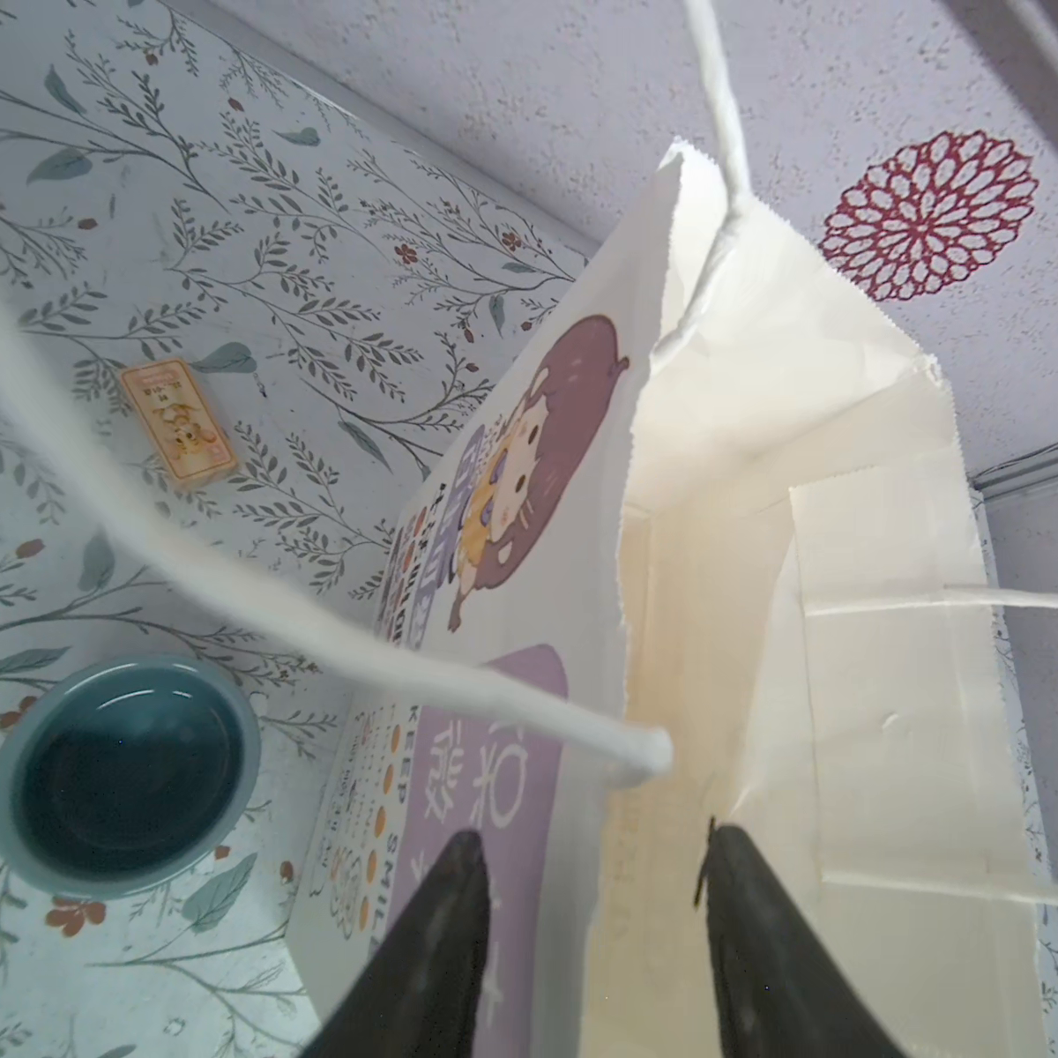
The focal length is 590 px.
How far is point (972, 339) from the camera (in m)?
0.642
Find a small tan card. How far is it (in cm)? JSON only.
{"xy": [193, 446], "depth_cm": 29.5}
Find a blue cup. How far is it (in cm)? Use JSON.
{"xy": [129, 762], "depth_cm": 25.5}
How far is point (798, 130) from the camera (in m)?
0.456
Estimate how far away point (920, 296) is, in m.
0.593
